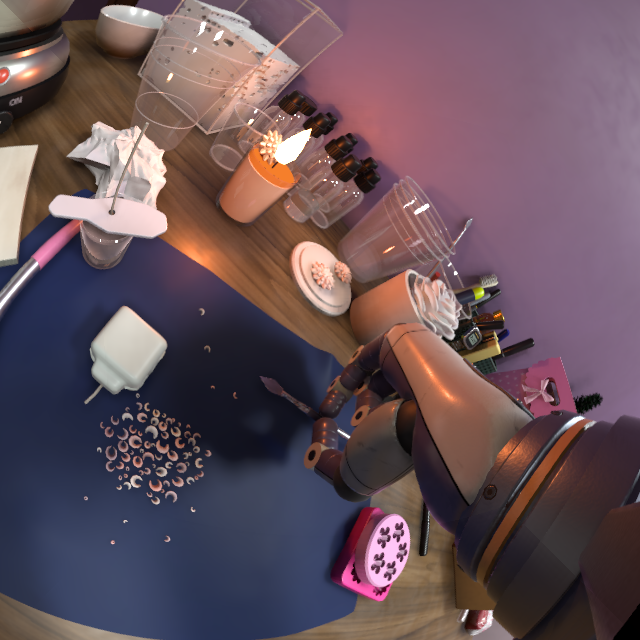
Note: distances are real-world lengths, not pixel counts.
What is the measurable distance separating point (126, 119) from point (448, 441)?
305 millimetres

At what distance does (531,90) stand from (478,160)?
11.9 centimetres

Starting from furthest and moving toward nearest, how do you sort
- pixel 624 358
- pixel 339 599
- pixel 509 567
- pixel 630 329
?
1. pixel 624 358
2. pixel 630 329
3. pixel 339 599
4. pixel 509 567

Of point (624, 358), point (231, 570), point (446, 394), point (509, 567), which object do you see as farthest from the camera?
point (624, 358)

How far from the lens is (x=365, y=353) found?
16.5cm

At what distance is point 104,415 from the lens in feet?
0.318

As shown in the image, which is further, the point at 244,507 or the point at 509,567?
the point at 244,507

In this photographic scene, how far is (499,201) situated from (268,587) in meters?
0.425

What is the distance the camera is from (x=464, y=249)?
32.1 cm

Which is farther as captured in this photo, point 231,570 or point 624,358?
point 624,358

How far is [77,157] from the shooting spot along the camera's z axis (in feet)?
0.339

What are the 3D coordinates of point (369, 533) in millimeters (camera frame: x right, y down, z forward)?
(36, 154, 155)

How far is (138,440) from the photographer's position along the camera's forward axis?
0.342ft

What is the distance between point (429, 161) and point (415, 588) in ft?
1.593

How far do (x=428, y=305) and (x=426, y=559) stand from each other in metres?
0.289

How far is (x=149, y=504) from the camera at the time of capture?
9.4 cm

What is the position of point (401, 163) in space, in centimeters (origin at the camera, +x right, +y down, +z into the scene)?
(9.7, -18.6, 28.1)

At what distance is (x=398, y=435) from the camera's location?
8.9 cm

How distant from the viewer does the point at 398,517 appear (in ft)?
0.579

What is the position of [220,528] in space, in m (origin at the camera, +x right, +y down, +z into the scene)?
(-0.054, 0.112, 0.112)

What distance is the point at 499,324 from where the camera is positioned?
0.975 feet

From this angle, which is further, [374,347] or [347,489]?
[374,347]

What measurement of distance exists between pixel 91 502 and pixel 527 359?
1.863 feet
